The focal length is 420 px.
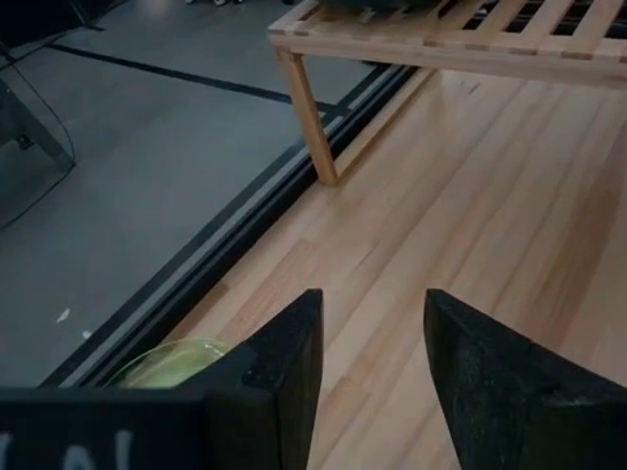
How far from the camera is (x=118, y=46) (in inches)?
147.43

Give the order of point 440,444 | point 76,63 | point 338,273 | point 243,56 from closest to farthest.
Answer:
point 440,444 → point 338,273 → point 243,56 → point 76,63

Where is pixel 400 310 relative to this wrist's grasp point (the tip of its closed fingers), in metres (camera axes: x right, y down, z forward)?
(0.051, 0.039, 0.223)

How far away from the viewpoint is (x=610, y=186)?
0.35 meters

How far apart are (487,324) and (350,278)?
0.29 m

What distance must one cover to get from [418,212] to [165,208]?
70.65 inches

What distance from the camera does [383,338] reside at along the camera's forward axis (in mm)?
319

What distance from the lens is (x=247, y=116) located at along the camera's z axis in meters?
2.40

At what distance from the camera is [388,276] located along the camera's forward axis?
0.35 m

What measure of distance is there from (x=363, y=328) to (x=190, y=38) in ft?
12.16

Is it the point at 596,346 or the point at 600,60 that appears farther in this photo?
the point at 596,346

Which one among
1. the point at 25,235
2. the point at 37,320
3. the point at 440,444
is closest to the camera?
the point at 440,444

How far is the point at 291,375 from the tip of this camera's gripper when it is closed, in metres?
0.05

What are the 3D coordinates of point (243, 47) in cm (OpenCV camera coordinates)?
(-49.5, -134.2, 307.0)

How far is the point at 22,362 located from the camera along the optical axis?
5.213ft

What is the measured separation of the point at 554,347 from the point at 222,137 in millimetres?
2227

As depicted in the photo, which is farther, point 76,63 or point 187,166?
point 76,63

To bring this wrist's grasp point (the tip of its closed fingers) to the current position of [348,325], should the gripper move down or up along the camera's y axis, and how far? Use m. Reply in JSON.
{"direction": "down", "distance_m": 0.052}

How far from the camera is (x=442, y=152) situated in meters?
0.44

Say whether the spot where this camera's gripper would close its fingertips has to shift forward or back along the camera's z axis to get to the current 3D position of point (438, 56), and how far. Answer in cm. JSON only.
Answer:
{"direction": "forward", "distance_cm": 15.2}

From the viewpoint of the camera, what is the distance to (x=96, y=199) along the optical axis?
221.0 centimetres

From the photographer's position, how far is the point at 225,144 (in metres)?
2.26

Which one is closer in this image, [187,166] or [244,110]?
[187,166]

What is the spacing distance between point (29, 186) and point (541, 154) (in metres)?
2.76

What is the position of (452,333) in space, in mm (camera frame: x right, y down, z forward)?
(28, 20, 84)

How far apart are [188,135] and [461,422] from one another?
2.52 meters

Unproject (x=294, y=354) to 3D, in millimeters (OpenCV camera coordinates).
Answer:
(-3, 20, 71)
